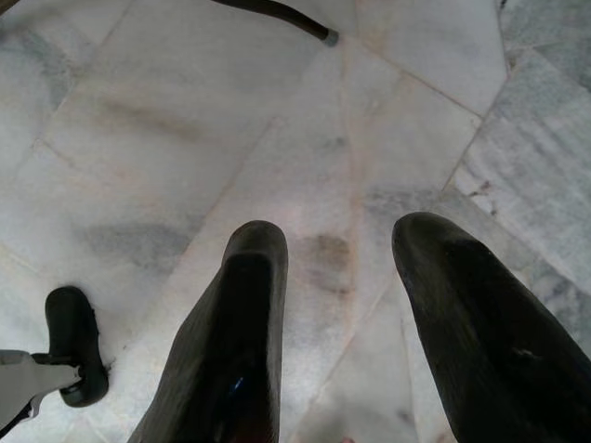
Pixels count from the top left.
The distance from the camera to the pale marble floor at (x=183, y=138) is 24.6 in.
The direct distance between the surface at (x=212, y=119) and the pale marble floor at (x=183, y=138) works out to 2.3 in.
The depth at the surface at (x=212, y=119) is 24.7 in.
The Euclidean distance from the surface at (x=168, y=89) to the surface at (x=534, y=90) measures 25.1 in.
The estimated distance from the surface at (x=199, y=175) to the surface at (x=145, y=150) is 3.9 in.
The distance from the camera to the surface at (x=13, y=37) comes out to 24.3 in.
